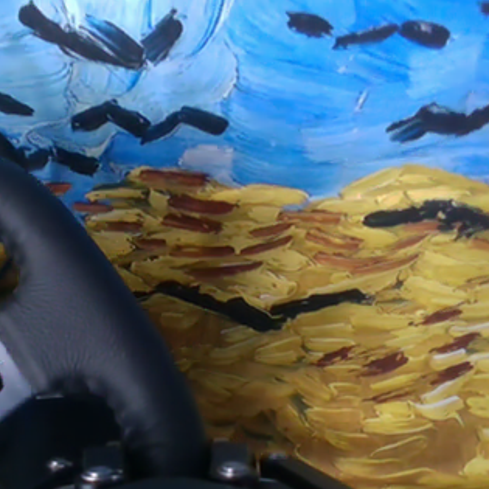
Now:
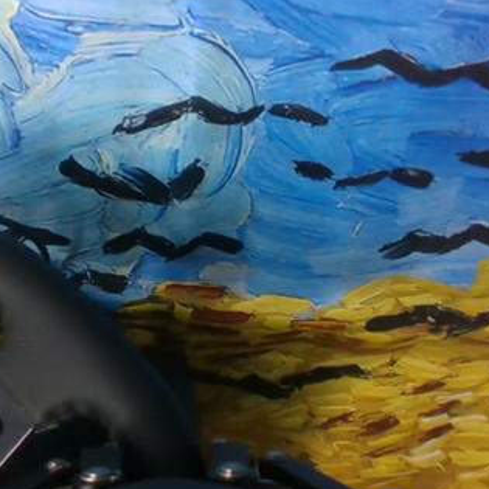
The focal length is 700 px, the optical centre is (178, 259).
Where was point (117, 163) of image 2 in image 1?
[83, 15]
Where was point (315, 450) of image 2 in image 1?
[309, 392]
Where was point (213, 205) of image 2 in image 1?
[193, 70]
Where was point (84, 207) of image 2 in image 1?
[48, 68]
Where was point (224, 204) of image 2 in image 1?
[205, 68]
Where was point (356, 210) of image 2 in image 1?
[359, 76]
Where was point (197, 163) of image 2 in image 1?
[174, 15]
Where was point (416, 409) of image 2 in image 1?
[428, 343]
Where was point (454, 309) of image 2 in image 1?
[471, 205]
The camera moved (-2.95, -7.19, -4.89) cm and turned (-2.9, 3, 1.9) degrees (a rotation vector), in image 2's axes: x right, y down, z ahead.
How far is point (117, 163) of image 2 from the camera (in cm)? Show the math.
Match in image 1: (83, 15)
Lens distortion: small
Corrected for the turn = (83, 15) rotated by (2.9, -3, -1.9) degrees = (34, -24)
Parallax in y = -24 - 163 = -187 px
Pixels from centre = -24 - 259 = -283 px
Depth = (focal length * move down - pixels from centre * move ahead) / parallax = (700 * (-7.19) - (-283) * (-4.89)) / (-187) = (-5033 - 1383.87) / (-187) = -6416.87 / (-187) = 34.3 cm
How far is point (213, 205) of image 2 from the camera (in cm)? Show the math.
Match in image 1: (193, 70)
Lens distortion: small
Corrected for the turn = (193, 70) rotated by (2.9, -3, -1.9) degrees = (149, 32)
Parallax in y = 32 - 205 = -173 px
Pixels from centre = 32 - 259 = -227 px
Depth = (focal length * move down - pixels from centre * move ahead) / parallax = (700 * (-7.19) - (-227) * (-4.89)) / (-173) = (-5033 - 1110.03) / (-173) = -6143.03 / (-173) = 35.5 cm
